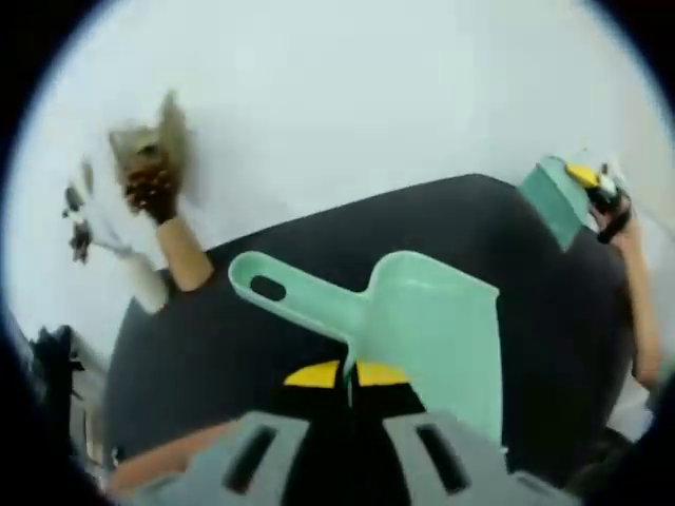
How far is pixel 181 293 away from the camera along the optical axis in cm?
34.4

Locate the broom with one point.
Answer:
(556,200)

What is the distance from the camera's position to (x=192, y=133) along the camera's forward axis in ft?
1.05

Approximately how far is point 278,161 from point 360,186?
21.4 cm

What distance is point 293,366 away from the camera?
0.22 m

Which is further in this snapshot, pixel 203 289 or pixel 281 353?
pixel 203 289

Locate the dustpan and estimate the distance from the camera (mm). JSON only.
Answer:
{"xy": [422, 327], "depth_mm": 143}

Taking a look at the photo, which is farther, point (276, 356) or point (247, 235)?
point (247, 235)

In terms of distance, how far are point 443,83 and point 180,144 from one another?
0.67 m

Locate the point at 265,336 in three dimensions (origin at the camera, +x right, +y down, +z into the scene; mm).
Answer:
(-107, 104, 258)

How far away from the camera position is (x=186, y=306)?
0.32 meters

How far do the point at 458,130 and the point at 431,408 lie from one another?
72.4 cm

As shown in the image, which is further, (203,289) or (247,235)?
(247,235)

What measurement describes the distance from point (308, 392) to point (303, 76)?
0.51 meters

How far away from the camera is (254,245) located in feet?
1.47

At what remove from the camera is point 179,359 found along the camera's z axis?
22.5 centimetres

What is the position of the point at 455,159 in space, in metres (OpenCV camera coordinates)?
(0.345, -0.311, 0.610)

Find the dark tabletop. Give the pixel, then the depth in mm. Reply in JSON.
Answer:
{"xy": [264, 348], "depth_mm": 243}

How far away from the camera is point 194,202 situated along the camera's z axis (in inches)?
15.77

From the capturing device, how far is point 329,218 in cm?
49.2
